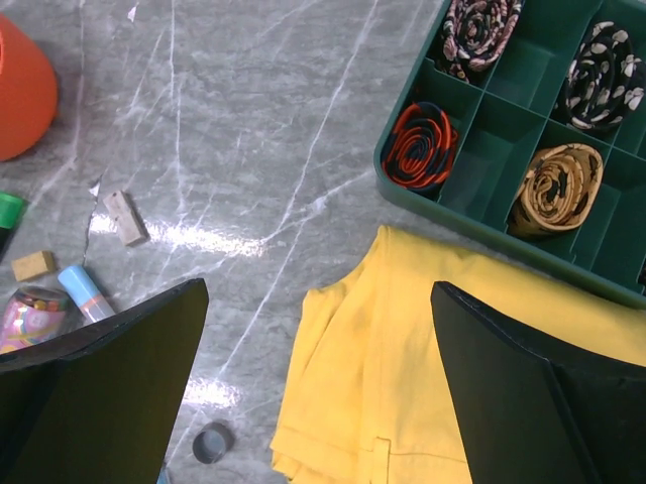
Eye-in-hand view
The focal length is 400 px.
<question>In this picture, how far from the camera is pixel (179, 444)? (Unit: cm)</question>
<answer>38.1 centimeters</answer>
<question>Tell me how far into the scene pixel (187, 348) sits, measured from the camera. (Unit: cm)</question>
<answer>13.1 centimeters</answer>
<question>how far away is pixel (489, 69) from the camera in this shot
(Unit: cm)</question>
<answer>35.6 centimeters</answer>
